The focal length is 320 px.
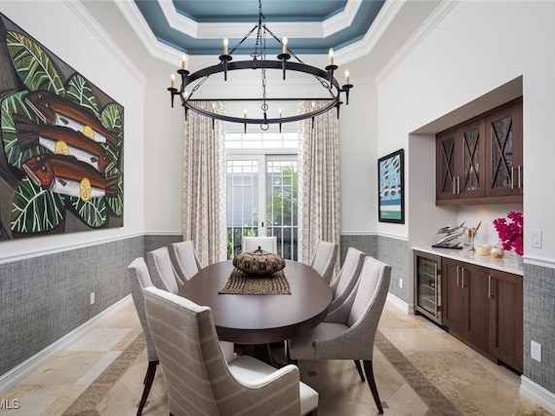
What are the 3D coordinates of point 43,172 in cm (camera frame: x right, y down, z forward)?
(-182, -27, 240)

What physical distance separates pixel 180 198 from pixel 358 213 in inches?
103

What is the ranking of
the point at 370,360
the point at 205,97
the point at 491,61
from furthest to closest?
the point at 205,97 → the point at 491,61 → the point at 370,360

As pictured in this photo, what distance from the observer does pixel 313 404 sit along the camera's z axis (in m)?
1.43

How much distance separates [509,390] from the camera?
2.22 meters

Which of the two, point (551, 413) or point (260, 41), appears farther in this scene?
point (260, 41)

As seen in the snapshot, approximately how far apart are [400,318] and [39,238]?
363 cm

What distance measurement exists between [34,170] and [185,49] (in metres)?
2.54

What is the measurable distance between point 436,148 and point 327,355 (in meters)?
2.97

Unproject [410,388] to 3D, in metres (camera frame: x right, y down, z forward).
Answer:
(0.90, 1.23, 2.21)

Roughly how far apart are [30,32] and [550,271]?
3903mm

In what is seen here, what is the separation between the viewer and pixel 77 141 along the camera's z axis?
285cm

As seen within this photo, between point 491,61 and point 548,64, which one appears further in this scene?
point 491,61

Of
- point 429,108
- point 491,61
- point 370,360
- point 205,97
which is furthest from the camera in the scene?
point 205,97

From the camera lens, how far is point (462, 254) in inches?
124

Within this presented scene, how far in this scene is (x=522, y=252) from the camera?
257 centimetres

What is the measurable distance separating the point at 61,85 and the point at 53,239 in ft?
4.29

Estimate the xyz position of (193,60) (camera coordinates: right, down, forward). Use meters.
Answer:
(-1.10, -1.93, 4.13)

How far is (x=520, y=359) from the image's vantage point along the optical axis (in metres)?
2.32

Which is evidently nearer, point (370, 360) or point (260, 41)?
point (370, 360)

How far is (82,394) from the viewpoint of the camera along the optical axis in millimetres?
2049

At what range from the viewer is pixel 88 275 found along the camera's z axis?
122 inches

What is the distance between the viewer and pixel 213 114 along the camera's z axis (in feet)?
8.67
